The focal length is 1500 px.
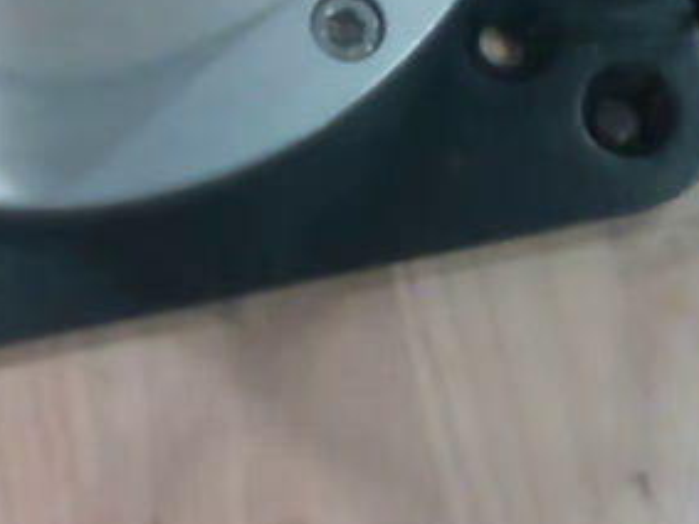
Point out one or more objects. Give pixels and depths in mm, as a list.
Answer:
- black plate (92, 283): 177 mm

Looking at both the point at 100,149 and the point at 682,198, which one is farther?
the point at 682,198

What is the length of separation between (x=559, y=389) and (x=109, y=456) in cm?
5.6

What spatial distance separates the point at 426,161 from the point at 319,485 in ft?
0.136

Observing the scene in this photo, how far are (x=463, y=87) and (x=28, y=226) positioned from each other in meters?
0.056

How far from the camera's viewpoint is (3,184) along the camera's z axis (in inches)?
6.58

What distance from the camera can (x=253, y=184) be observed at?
18.1 centimetres

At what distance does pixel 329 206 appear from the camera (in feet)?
0.599

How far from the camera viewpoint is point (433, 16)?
176 mm

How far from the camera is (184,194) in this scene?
0.565ft

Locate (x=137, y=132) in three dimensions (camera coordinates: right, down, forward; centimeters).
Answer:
(-2.4, -1.5, 17.0)

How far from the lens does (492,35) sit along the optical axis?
0.190m

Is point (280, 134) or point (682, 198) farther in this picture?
point (682, 198)

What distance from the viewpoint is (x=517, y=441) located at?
0.187 m

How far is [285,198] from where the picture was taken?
182 millimetres

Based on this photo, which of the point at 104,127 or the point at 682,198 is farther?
the point at 682,198

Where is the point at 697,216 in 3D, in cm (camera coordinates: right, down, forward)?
(4.4, -0.6, 19.4)
